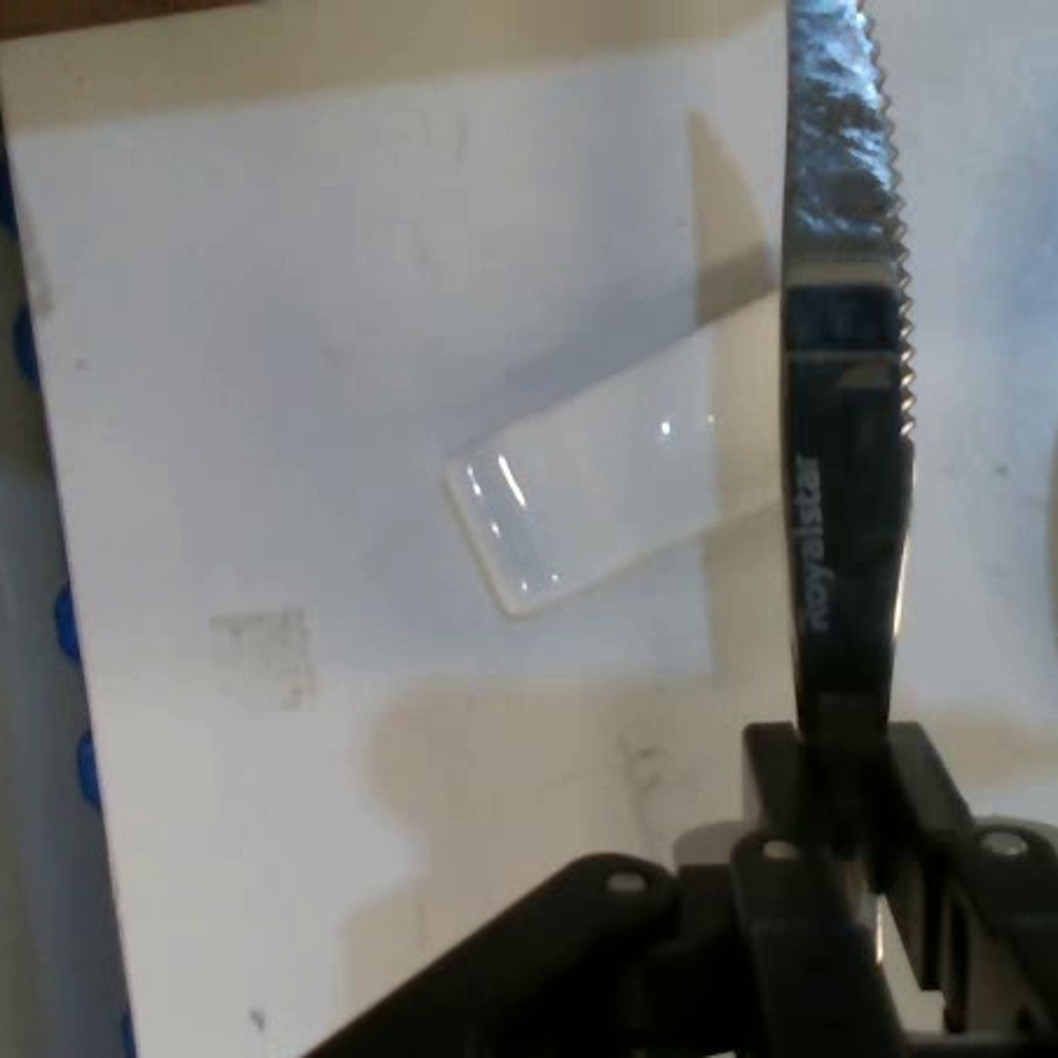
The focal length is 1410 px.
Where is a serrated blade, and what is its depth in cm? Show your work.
Pixel: (848, 450)
Edges: (782, 371), (907, 371)
Size in pixels = 907 - 782 = 125 px
Real size ≈ 1.4 cm
Distance from the camera = focal length * real size / size in pixels = 1410 * 1.4 / 125 = 15.8 cm
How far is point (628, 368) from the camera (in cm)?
23.9
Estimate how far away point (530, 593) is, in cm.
24.4
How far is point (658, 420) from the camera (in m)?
0.238
